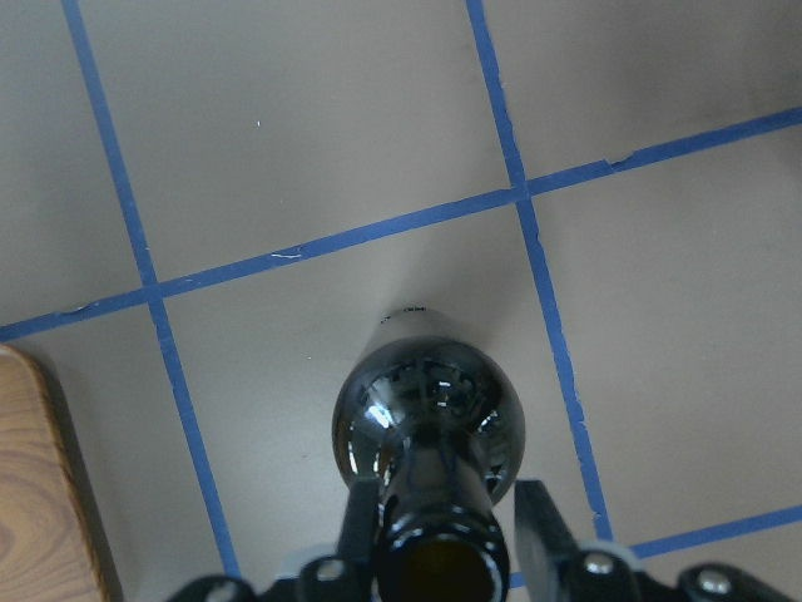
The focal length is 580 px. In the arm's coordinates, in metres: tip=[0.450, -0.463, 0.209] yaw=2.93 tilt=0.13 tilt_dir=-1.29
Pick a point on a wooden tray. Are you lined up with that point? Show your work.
Wooden tray: pixel (48, 558)
Where the gripper would land: (446, 511)
Gap right in the image ≈ -0.267 m
Gap up in the image ≈ -0.109 m
Image right, in the arm's axes = (cos(yaw), sin(yaw)) = (cos(2.93), sin(2.93)) = (-0.978, 0.210)
Image up, in the arm's axes = (-sin(yaw), cos(yaw)) = (-0.210, -0.978)
Move = gap right * image right + gap up * image up = -0.267 * (-0.978, 0.210) + (-0.109) * (-0.210, -0.978) = (0.284, 0.051) m
Target = tip + move = (0.450, -0.463) + (0.284, 0.051) = (0.734, -0.412) m
Distance to move = sqrt(0.284^2 + 0.051^2) = 0.289 m
Lined up (within 0.02 m)? 0.289 >= 0.02, so no
